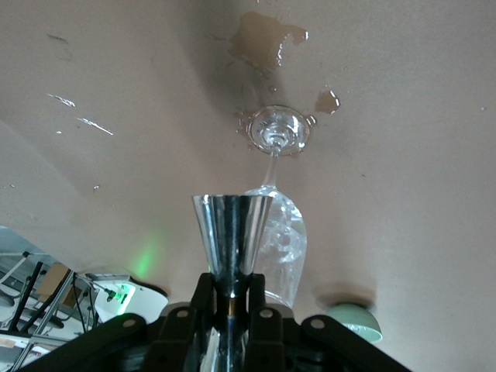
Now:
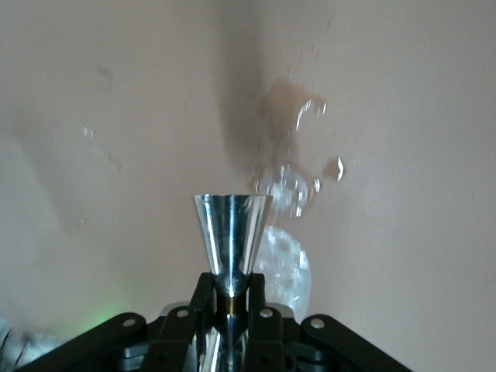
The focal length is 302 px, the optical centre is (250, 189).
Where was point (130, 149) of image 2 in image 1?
[114, 114]
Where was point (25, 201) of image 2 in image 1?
[39, 175]
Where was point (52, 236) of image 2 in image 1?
[75, 201]
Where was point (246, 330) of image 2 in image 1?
moved
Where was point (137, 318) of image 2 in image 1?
on the gripper
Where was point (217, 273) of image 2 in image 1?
moved
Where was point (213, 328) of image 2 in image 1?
moved
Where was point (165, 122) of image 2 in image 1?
[139, 81]
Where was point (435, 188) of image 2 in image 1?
[441, 107]
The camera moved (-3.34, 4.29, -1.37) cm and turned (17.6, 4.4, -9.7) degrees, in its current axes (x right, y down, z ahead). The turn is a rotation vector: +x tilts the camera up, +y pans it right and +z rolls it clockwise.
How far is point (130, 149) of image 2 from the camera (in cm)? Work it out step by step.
Same point in image 1: (114, 114)
Lens distortion: small
With the camera's turn undone = (114, 114) rotated by (-17.6, -4.4, 9.7) degrees = (98, 183)
Disparity in y = 183 - 149 = 34 px
Pixels from centre = 183 - 189 = -6 px
Depth = (focal length * move down - pixels from centre * move ahead) / disparity = (302 * 4.29 - (-6) * (-1.37)) / 34 = (1295.58 - 8.22) / 34 = 1287.36 / 34 = 37.9 cm
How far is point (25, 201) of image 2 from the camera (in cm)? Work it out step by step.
Same point in image 1: (39, 175)
Lens distortion: small
With the camera's turn undone = (39, 175) rotated by (-17.6, -4.4, 9.7) degrees = (-3, 230)
Disparity in y = 230 - 201 = 29 px
Pixels from centre = 230 - 189 = 41 px
Depth = (focal length * move down - pixels from centre * move ahead) / disparity = (302 * 4.29 - 41 * (-1.37)) / 29 = (1295.58 - (-56.17)) / 29 = 1351.75 / 29 = 46.6 cm
